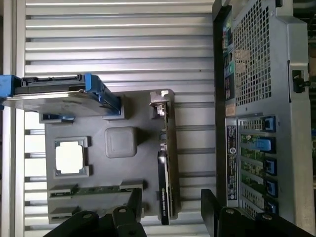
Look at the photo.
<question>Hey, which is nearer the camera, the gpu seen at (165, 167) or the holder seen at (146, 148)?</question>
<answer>the gpu</answer>
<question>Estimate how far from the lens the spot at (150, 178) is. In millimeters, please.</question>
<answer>roughly 321 millimeters</answer>
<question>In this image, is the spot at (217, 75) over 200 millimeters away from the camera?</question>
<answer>yes</answer>
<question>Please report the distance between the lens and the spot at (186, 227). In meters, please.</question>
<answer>roughly 0.323 meters</answer>
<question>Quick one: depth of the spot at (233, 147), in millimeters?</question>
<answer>roughly 311 millimeters</answer>
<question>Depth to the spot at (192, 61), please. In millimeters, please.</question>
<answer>roughly 338 millimeters</answer>
